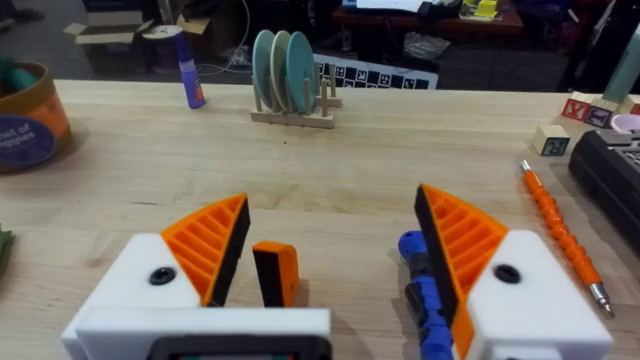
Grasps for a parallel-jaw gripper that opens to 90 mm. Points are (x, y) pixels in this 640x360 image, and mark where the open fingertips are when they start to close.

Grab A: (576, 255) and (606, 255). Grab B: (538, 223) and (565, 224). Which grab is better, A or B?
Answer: B

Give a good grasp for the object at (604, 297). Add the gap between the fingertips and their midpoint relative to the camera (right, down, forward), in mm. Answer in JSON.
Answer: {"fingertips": [[520, 212], [588, 241]], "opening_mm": 66, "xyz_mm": [238, 54, 381]}

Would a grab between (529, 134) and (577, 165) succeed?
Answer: No

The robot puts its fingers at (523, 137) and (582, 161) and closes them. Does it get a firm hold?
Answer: No

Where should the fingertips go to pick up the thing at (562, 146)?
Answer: [[521, 145], [574, 144]]

